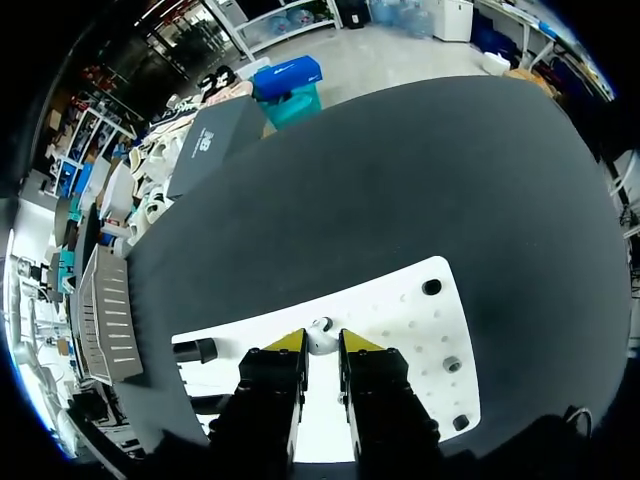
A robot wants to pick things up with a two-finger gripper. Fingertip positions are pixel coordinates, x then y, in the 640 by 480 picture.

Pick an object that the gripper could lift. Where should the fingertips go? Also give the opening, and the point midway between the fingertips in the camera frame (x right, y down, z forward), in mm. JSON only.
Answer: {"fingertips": [[213, 324], [219, 371]], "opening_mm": 47, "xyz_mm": [-99, 90, 161]}

